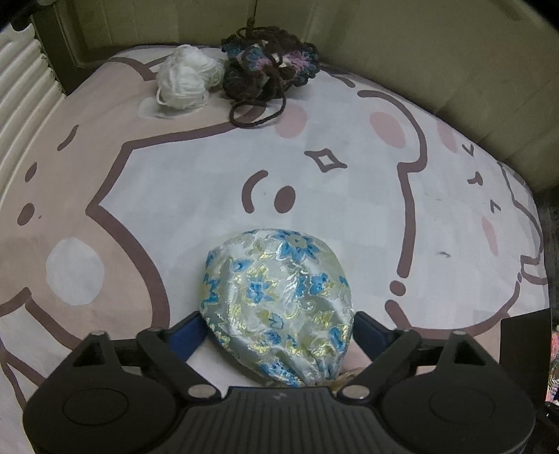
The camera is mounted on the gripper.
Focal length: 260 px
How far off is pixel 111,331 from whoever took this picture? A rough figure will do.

Estimated at 6 inches.

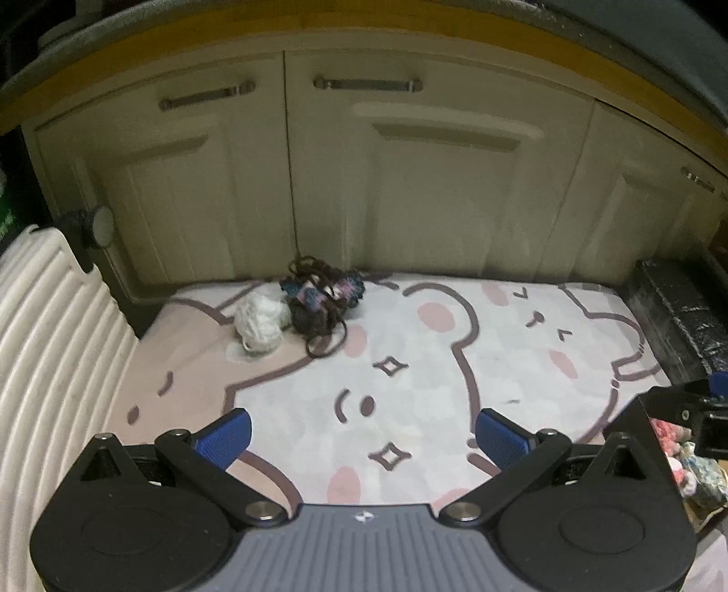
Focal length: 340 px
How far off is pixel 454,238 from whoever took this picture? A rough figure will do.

Estimated at 17 inches.

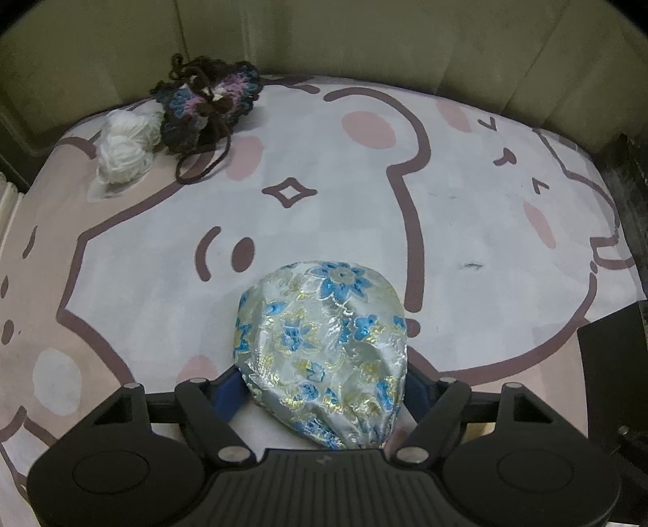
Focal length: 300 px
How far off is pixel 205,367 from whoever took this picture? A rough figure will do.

Estimated at 6 inches.

